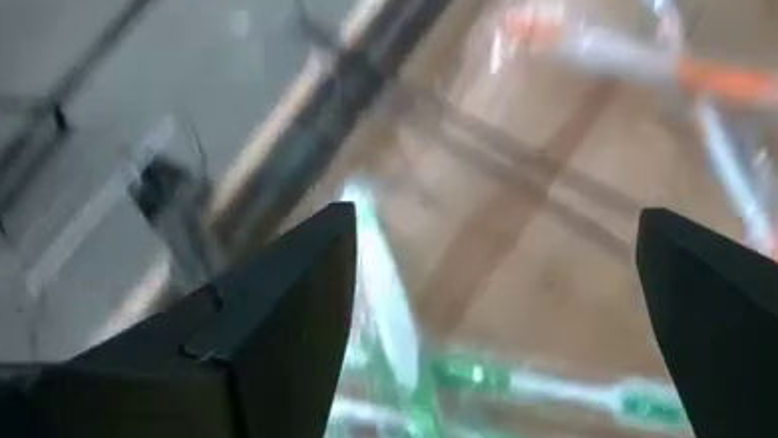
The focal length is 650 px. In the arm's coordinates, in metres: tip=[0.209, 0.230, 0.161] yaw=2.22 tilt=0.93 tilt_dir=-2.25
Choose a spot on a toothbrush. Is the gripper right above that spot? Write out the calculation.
Toothbrush: at (641, 401)
Spot straight below the gripper: (601, 392)
Error right in the picture: about 0.014 m
Error up in the picture: about -0.003 m
Picture right, in the arm's axes = (cos(yaw), sin(yaw)) = (cos(2.22), sin(2.22)) = (-0.605, 0.797)
Picture up, in the arm's axes = (-sin(yaw), cos(yaw)) = (-0.797, -0.605)
Move = error right * picture right + error up * picture up = 0.014 * (-0.605, 0.797) + (-0.003) * (-0.797, -0.605) = (-0.006, 0.013) m
Target = tip + move = (0.209, 0.230) + (-0.006, 0.013) = (0.203, 0.243) m
Length of the move = sqrt((-0.006)^2 + 0.013^2) = 0.014 m
Lined up (within 0.02 m)? 0.014 < 0.02, so yes
